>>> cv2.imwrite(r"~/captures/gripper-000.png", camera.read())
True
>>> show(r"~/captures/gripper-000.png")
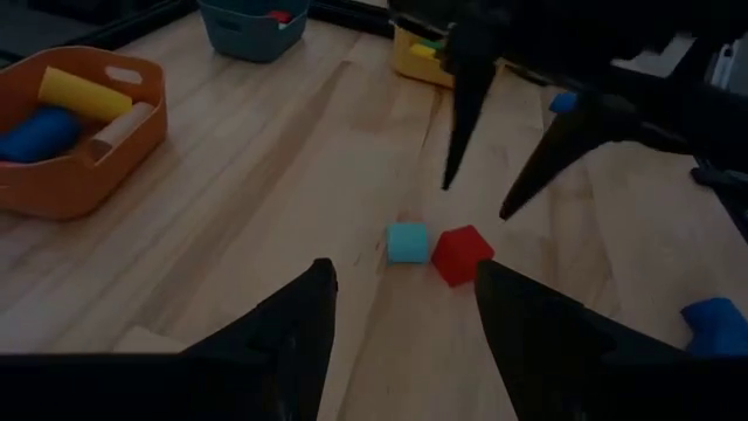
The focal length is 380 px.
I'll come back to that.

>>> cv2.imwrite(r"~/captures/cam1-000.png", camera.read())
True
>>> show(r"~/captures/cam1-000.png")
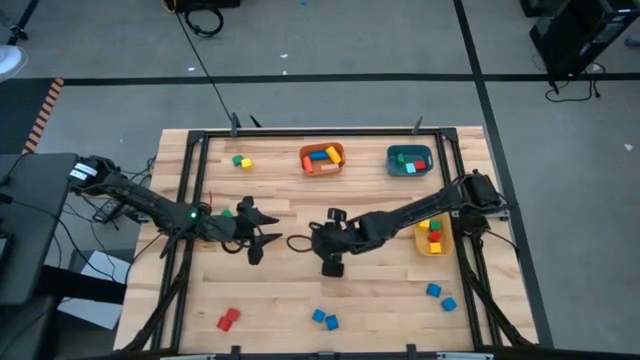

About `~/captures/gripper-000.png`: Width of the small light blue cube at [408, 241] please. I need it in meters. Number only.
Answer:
0.031
